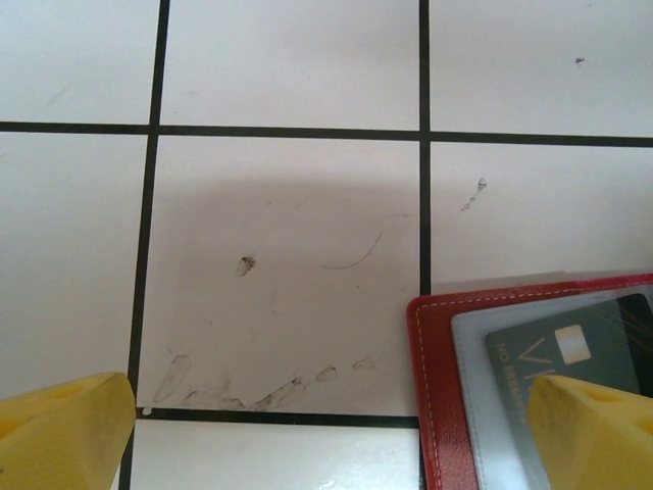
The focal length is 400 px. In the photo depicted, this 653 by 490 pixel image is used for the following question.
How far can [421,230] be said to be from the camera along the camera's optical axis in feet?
0.467

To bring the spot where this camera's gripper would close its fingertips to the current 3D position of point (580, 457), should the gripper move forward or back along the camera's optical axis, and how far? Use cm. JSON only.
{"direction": "back", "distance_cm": 1.7}

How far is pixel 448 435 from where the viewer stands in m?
0.128

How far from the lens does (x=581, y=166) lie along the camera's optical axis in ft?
0.474

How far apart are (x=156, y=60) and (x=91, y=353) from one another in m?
0.109

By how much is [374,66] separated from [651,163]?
4.18 inches

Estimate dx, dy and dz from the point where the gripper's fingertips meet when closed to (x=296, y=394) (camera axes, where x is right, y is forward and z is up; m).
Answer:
(-0.011, 0.042, -0.015)

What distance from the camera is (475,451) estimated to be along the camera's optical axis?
0.126 meters

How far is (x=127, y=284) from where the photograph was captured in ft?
0.463

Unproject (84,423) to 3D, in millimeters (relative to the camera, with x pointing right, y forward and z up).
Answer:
(-46, 77, -34)

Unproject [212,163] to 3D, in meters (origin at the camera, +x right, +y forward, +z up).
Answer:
(-0.041, 0.146, 0.030)

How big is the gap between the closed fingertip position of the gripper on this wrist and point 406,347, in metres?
0.051

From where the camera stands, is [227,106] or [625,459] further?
[227,106]

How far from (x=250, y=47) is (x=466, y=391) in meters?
0.144

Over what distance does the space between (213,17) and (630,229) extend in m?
0.172

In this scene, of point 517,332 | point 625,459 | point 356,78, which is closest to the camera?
point 625,459

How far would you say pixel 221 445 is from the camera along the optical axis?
0.134m

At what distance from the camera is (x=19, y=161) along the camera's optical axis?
147mm

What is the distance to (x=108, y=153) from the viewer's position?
14.7cm

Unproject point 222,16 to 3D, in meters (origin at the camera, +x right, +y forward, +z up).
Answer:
(-0.039, 0.153, 0.088)

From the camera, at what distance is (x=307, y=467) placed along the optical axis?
0.437 feet

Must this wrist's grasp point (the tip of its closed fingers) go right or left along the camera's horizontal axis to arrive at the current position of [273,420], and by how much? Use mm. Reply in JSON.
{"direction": "left", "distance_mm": 18}

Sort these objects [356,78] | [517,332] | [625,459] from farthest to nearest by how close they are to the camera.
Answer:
[356,78] > [517,332] > [625,459]

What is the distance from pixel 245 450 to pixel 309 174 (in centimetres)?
9.7

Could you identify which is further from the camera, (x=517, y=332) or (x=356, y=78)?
(x=356, y=78)

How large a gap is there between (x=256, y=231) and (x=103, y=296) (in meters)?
0.058
